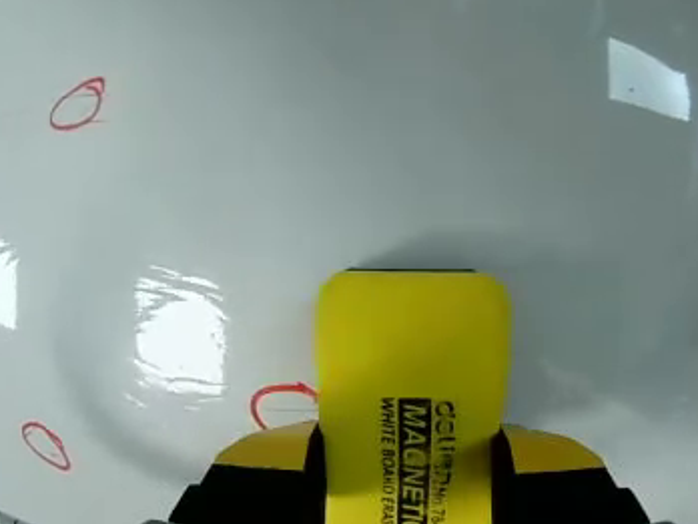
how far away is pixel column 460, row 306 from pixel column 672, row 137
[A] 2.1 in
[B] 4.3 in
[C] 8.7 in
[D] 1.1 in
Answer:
[B] 4.3 in
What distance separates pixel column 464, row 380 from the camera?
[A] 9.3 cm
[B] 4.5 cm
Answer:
[A] 9.3 cm
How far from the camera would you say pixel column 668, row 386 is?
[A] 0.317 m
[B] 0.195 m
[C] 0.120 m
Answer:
[C] 0.120 m
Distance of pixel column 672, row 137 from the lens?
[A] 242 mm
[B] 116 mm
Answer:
[B] 116 mm
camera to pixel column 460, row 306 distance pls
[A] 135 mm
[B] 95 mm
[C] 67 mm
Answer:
[B] 95 mm
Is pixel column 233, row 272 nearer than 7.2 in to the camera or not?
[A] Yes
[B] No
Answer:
[A] Yes
